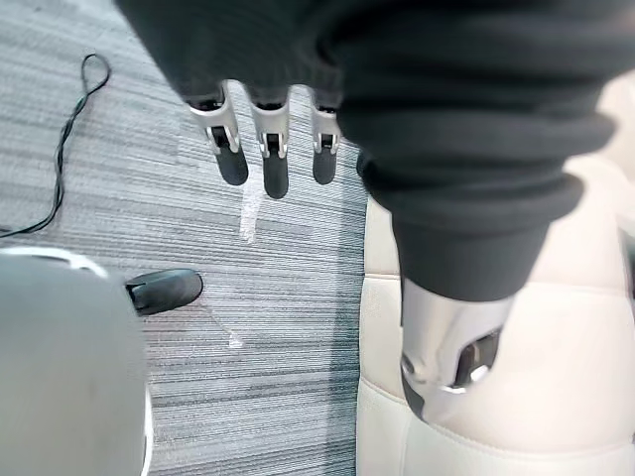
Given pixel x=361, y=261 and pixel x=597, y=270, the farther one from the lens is pixel x=361, y=261.
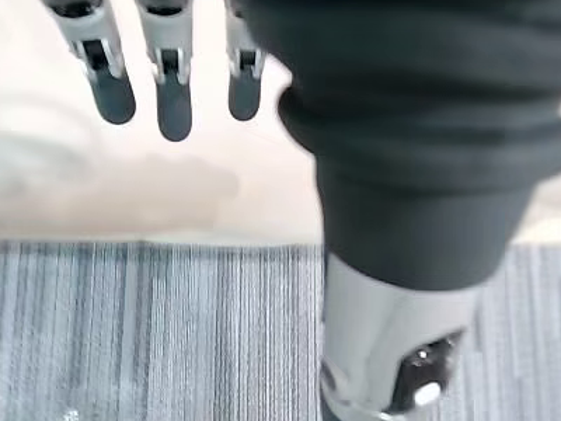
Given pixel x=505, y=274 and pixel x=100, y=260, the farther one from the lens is pixel x=505, y=274.
